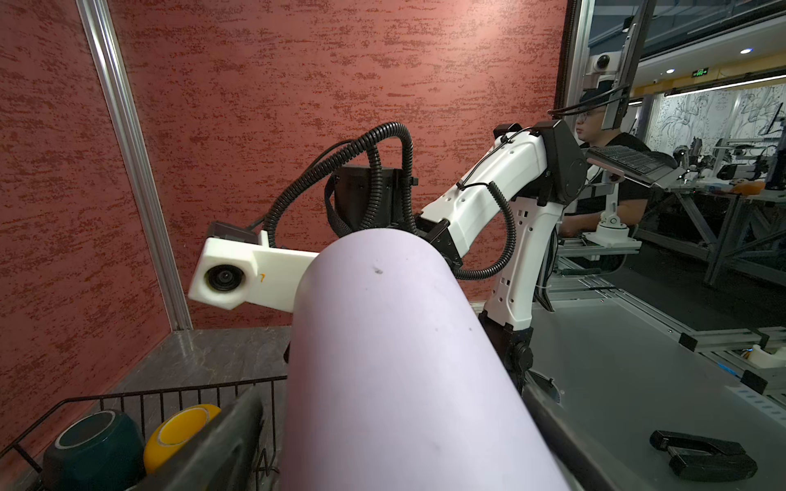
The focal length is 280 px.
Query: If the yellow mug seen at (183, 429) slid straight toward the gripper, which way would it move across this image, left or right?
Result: right
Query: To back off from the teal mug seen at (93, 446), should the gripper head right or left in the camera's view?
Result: right
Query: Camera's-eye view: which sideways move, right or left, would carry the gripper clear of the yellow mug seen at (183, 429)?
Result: right
